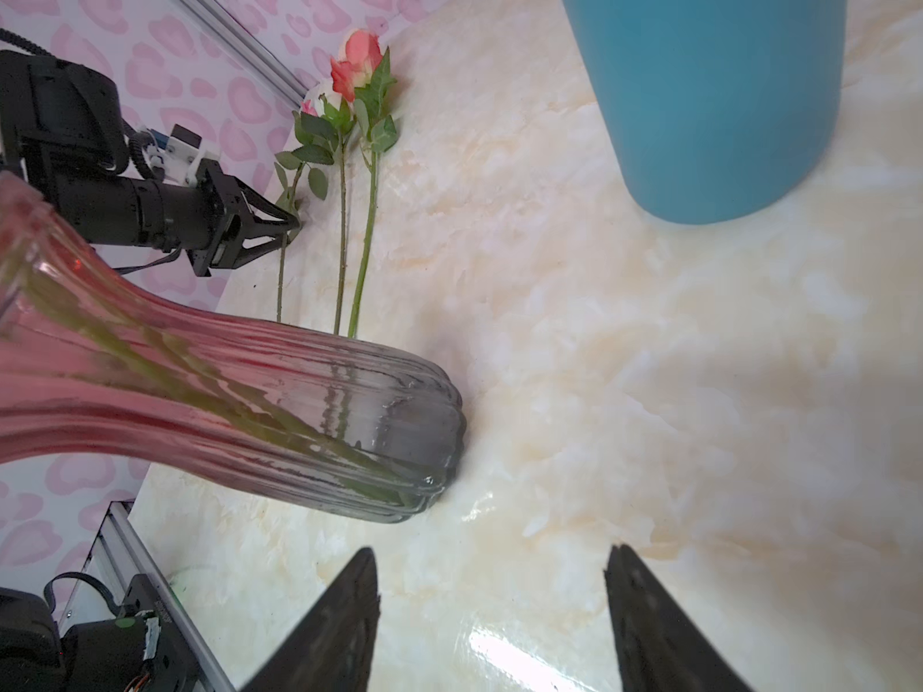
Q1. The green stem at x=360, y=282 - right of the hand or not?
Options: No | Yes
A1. No

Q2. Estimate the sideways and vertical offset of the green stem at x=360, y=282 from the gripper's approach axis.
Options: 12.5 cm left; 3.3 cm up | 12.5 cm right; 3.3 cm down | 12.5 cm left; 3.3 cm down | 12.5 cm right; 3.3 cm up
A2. 12.5 cm left; 3.3 cm down

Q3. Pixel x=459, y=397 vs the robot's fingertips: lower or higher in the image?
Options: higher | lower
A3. higher

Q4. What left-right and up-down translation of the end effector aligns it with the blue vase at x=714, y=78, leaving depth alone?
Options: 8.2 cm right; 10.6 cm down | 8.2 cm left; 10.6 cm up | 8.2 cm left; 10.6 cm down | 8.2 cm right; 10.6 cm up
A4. 8.2 cm right; 10.6 cm up

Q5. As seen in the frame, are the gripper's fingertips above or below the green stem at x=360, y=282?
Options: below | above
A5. below

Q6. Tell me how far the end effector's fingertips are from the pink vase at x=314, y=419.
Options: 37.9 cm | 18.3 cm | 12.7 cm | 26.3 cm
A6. 12.7 cm

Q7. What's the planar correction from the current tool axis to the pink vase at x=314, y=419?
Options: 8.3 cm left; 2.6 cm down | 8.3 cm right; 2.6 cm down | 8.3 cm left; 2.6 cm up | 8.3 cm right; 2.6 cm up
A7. 8.3 cm left; 2.6 cm down

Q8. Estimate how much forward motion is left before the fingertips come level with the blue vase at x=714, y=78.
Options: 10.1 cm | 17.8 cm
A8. 10.1 cm

